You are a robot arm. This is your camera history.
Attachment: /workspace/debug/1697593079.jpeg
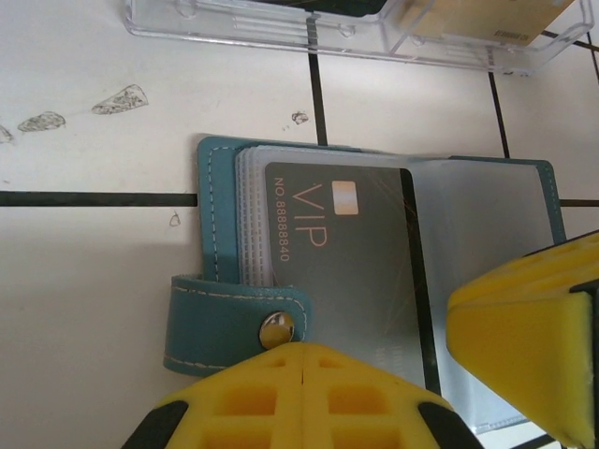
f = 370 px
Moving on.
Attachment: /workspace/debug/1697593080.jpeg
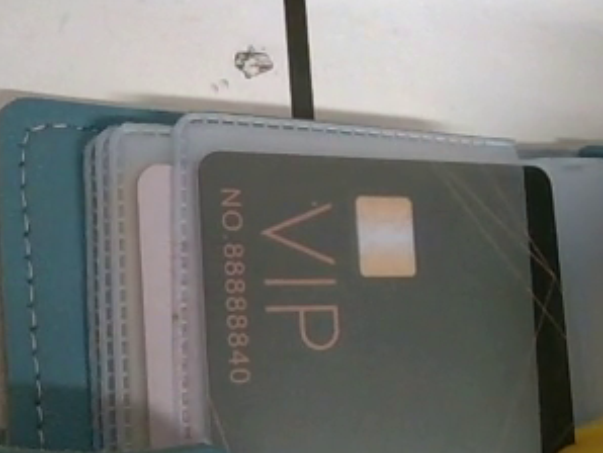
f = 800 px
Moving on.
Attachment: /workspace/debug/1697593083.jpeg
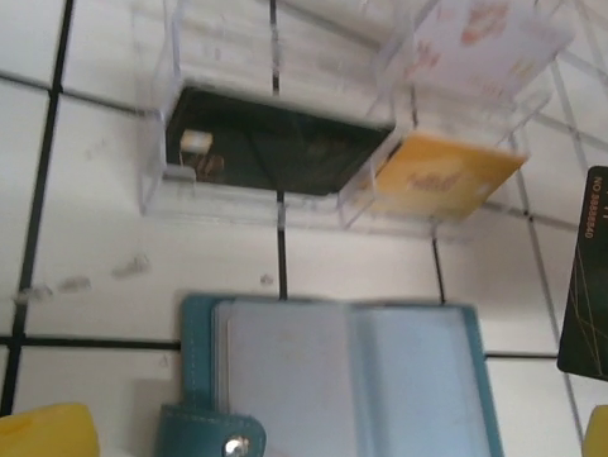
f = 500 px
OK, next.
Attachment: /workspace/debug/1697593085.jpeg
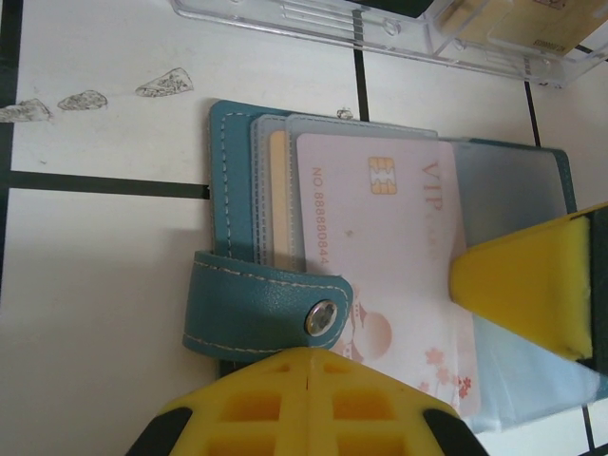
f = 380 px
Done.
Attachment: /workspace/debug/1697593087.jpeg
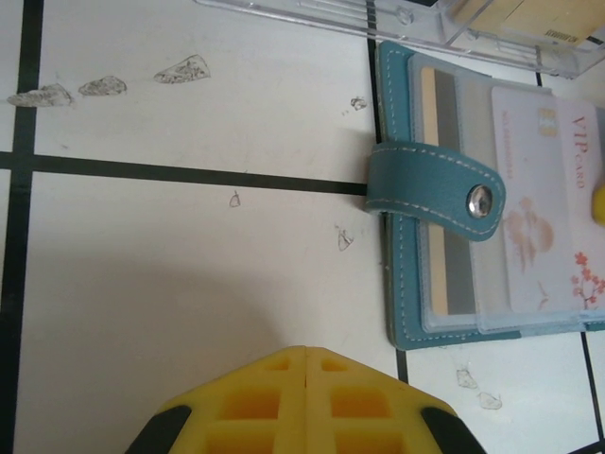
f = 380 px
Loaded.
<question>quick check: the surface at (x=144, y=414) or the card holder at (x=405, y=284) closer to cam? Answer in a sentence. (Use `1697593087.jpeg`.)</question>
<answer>Between the surface at (x=144, y=414) and the card holder at (x=405, y=284), the one that comes first in depth is the surface at (x=144, y=414).</answer>
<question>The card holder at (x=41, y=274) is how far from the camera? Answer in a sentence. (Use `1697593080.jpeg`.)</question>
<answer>The card holder at (x=41, y=274) appears at a camera distance of 9.3 centimeters.</answer>
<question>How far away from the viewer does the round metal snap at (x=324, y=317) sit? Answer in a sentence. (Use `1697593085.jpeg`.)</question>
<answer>The round metal snap at (x=324, y=317) has a depth from the camera of 9.0 centimeters.</answer>
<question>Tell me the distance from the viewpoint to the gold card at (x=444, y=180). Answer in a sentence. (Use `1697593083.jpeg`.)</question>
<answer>Along the camera's viewing axis, the gold card at (x=444, y=180) is 26.1 centimeters out.</answer>
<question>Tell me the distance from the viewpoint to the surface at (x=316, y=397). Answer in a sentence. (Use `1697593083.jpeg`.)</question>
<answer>From where the picture was taken, the surface at (x=316, y=397) is about 20.0 centimeters away.</answer>
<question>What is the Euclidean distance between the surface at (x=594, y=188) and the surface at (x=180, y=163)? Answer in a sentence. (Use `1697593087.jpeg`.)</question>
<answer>As the crow flies, the surface at (x=594, y=188) to the surface at (x=180, y=163) is 17.2 centimeters.</answer>
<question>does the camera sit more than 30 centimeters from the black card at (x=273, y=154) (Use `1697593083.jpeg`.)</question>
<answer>No.</answer>
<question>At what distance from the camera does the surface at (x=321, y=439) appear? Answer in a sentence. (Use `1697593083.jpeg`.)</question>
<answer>Relative to the camera, the surface at (x=321, y=439) sits at a depth of 19.4 centimeters.</answer>
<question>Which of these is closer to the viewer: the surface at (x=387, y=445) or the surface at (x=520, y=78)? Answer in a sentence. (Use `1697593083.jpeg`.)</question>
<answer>Of the surface at (x=387, y=445) and the surface at (x=520, y=78), the shallower in depth is the surface at (x=387, y=445).</answer>
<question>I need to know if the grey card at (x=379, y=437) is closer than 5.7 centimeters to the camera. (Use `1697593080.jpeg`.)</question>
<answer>No.</answer>
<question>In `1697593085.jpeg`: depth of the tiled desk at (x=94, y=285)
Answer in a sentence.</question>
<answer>The tiled desk at (x=94, y=285) has a depth from the camera of 8.5 centimeters.</answer>
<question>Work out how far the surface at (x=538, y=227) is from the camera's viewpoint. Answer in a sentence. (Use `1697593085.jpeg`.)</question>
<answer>Looking through the camera, the surface at (x=538, y=227) is about 9.9 centimeters away.</answer>
